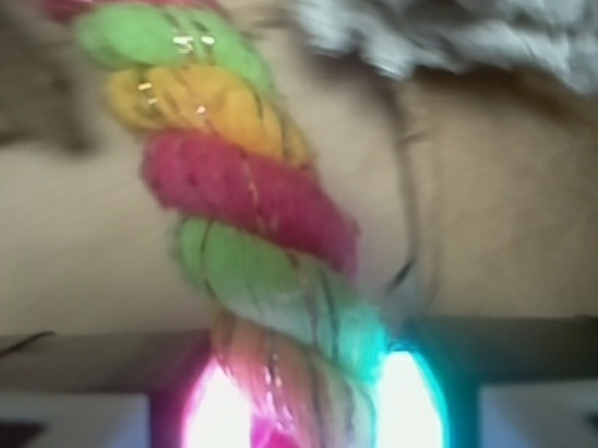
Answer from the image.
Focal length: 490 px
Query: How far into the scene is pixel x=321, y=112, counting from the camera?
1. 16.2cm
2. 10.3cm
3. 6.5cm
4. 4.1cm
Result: 2. 10.3cm
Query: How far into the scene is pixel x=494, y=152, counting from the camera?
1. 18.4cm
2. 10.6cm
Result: 2. 10.6cm
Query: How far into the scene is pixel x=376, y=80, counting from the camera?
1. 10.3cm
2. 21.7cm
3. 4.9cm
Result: 1. 10.3cm
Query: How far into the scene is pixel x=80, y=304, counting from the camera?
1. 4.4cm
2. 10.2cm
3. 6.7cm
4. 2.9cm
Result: 2. 10.2cm
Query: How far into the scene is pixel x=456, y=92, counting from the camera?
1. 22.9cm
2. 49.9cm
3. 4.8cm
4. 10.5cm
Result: 4. 10.5cm
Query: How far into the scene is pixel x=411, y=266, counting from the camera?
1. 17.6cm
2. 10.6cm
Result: 2. 10.6cm
